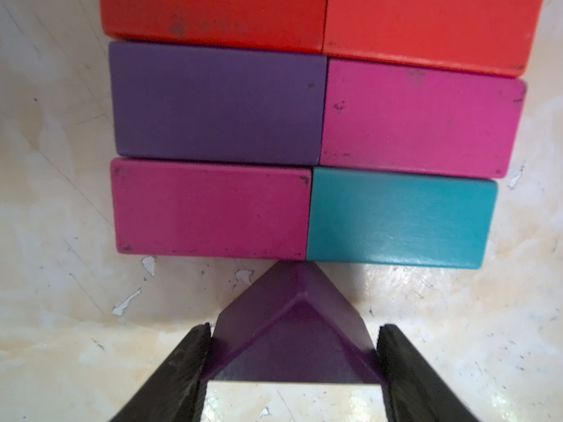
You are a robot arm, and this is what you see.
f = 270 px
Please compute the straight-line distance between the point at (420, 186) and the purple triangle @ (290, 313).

5.3 cm

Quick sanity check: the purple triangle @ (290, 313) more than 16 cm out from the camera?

no

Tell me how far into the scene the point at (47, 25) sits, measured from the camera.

8.1 cm

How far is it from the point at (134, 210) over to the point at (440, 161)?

9.3 cm

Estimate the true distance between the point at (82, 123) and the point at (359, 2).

9.2 cm

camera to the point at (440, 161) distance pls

8.0 cm

